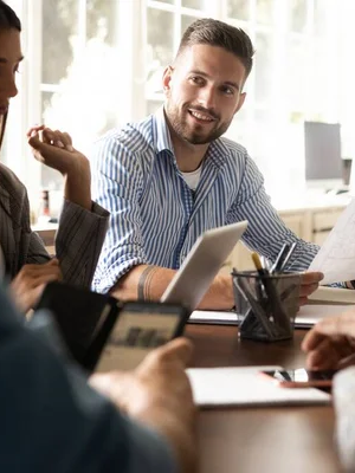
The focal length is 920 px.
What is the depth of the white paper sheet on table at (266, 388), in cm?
114.8
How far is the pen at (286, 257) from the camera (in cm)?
163.2
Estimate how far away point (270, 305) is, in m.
1.562
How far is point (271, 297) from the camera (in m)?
1.555
